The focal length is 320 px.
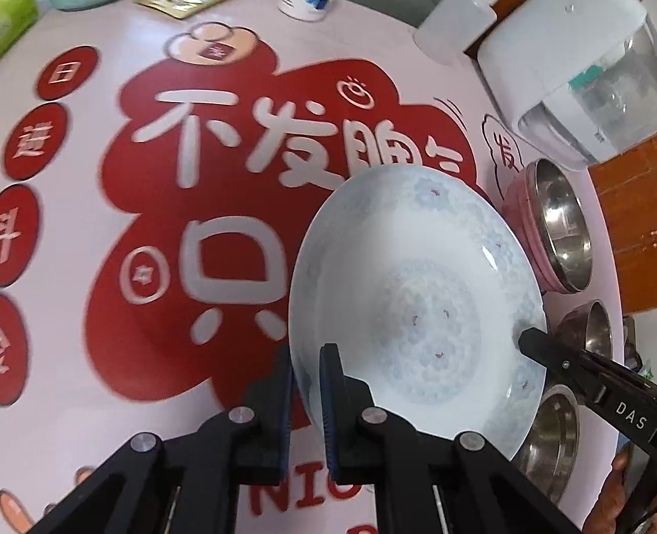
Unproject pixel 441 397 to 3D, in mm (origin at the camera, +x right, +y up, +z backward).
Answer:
(65, -72, -160)

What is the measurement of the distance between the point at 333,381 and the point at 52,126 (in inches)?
8.96

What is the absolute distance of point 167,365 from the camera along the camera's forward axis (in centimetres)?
13.9

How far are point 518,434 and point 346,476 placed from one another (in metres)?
0.149

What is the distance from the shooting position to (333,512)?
151mm

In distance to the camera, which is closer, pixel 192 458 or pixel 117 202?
pixel 192 458

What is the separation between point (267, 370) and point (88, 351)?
97mm

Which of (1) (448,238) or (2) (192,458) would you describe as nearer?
(2) (192,458)

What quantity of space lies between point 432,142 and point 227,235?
0.200m

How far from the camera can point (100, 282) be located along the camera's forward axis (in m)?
0.133

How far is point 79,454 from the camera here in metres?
0.104

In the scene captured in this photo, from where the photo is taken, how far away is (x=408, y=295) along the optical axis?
16.7cm

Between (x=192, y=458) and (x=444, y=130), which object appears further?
(x=444, y=130)

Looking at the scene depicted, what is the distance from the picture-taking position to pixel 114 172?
0.148m

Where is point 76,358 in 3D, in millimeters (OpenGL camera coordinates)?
(-127, -46, -118)

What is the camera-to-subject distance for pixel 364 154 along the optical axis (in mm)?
223

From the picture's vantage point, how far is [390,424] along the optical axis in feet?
0.240

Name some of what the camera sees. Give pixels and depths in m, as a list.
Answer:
- table (97,245): 0.136 m
